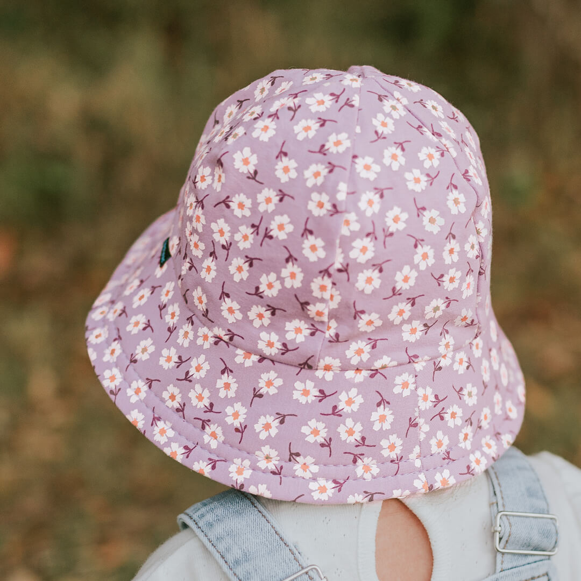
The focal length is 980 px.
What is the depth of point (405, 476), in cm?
50.3
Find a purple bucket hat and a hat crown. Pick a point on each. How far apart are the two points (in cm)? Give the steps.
Purple bucket hat: at (320, 299), depth: about 48.5 cm
Hat crown: at (337, 222), depth: about 47.0 cm
Offset in the image plane: about 3.8 cm
Depth offset = 48.5 - 47.0 = 1.5 cm
Distance = sqrt(offset in the image plane^2 + depth offset^2) = sqrt(3.8^2 + 1.5^2) = 4.1 cm
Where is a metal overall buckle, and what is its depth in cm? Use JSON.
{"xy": [516, 551], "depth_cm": 52.7}
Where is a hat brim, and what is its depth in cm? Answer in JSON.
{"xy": [288, 436], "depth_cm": 50.0}
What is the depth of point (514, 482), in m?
0.553
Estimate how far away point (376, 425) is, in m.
0.502
